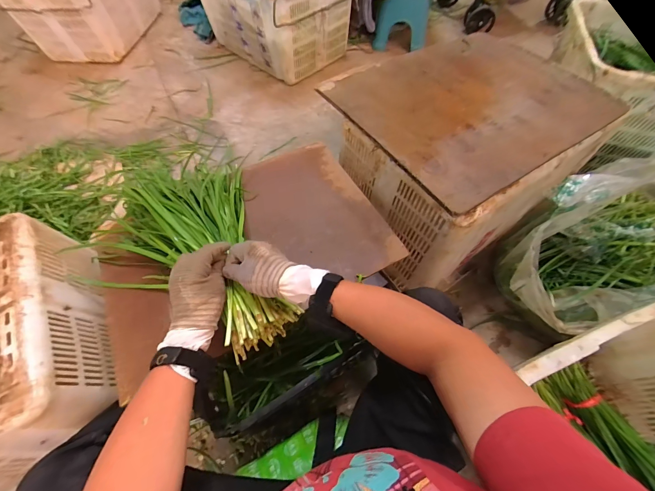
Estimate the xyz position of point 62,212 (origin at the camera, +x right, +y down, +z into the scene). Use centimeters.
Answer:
(-86.4, -10.9, 93.2)

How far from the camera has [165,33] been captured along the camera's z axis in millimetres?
1655

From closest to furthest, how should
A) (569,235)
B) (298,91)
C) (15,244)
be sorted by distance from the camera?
(15,244), (569,235), (298,91)

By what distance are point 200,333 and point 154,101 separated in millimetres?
1373

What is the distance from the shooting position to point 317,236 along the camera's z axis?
0.579 m

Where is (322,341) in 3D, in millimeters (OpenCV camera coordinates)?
(-11, 209, 623)

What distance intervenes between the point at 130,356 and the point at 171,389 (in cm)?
22.0

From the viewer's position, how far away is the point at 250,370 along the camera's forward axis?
0.590 m

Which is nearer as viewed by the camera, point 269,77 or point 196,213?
point 196,213

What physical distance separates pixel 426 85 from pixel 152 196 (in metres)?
0.620

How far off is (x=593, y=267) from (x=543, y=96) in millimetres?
424

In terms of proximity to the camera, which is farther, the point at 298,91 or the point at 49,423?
the point at 298,91

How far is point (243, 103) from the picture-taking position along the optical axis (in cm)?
128.7

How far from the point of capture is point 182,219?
19.51 inches

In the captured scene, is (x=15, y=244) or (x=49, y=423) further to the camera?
(x=15, y=244)

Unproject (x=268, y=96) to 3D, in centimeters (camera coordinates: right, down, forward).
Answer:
(-27.1, -68.7, 131.5)

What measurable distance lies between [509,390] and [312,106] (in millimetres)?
1265

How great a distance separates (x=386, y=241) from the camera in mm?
574

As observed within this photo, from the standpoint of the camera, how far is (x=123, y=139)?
1189 millimetres

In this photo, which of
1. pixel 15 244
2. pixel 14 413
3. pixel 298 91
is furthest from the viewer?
pixel 298 91

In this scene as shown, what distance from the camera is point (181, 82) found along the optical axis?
138.6cm

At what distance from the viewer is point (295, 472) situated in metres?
0.433

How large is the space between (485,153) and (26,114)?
6.120ft
